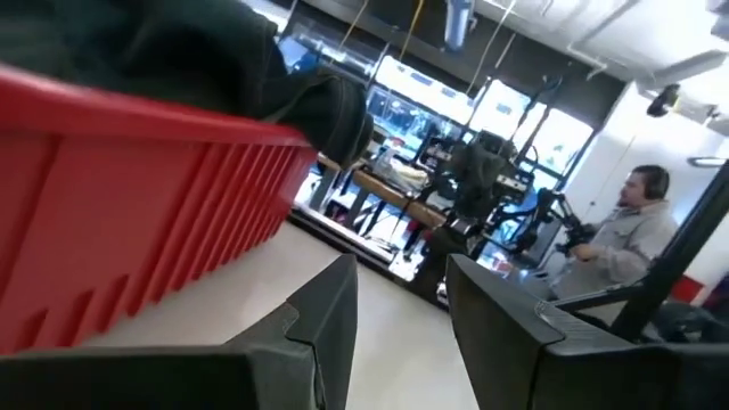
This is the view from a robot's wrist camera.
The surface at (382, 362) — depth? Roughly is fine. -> approx. 50 cm
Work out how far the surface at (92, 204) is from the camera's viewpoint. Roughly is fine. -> approx. 21 cm
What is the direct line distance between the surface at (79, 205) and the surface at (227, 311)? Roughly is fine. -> approx. 27 cm
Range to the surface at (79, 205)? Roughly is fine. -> approx. 20 cm
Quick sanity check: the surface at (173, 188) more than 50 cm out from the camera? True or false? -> false
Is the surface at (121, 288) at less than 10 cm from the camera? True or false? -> false
